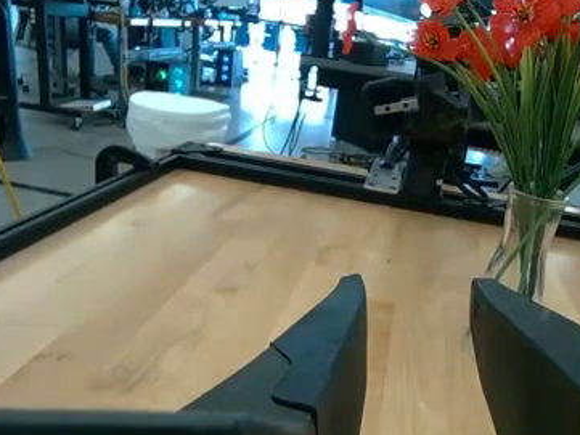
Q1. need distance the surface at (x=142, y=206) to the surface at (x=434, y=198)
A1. About 392 millimeters.

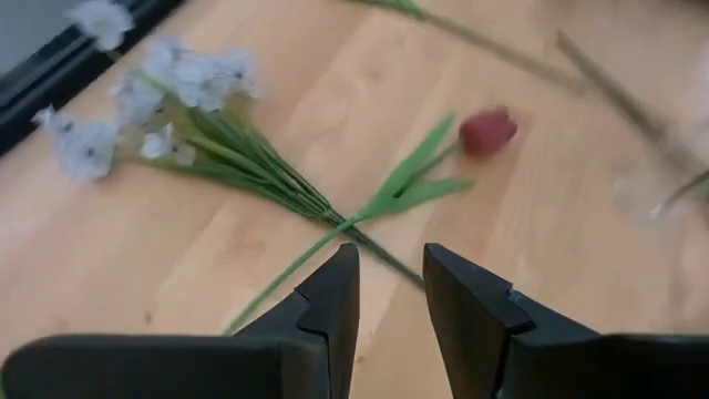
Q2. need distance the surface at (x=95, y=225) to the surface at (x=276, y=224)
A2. About 126 millimeters.

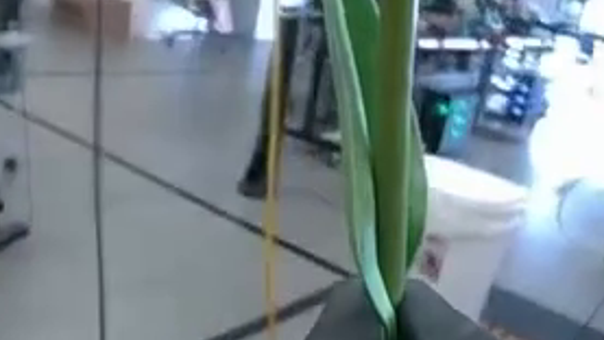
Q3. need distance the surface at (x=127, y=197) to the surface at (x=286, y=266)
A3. About 939 millimeters.

